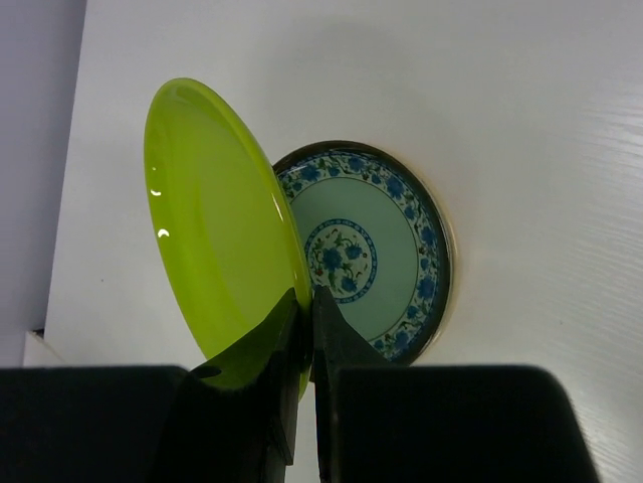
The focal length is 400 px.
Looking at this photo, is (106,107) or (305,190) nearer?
(305,190)

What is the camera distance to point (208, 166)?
0.192 meters

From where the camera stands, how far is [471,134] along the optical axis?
22.7 centimetres

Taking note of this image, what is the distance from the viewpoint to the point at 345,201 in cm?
24.6

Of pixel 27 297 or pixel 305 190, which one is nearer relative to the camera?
pixel 305 190

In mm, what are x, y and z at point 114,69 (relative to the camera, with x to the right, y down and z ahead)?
(-216, -180, 405)

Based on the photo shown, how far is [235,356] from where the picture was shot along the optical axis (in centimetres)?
8.4

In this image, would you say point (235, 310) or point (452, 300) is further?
point (452, 300)

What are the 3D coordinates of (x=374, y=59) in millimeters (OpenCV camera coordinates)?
(33, -119, 256)

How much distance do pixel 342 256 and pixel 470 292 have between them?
7.9 centimetres

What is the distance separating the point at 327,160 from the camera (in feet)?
0.803

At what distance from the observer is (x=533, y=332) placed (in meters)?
0.213

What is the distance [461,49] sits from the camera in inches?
8.97

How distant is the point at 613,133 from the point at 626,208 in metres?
0.037

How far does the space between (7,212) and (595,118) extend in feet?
1.874

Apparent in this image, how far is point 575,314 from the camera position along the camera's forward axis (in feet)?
0.666

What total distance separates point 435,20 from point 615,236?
0.157 meters

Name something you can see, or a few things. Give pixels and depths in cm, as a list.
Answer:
- lime green plate (216, 231): 20.5 cm
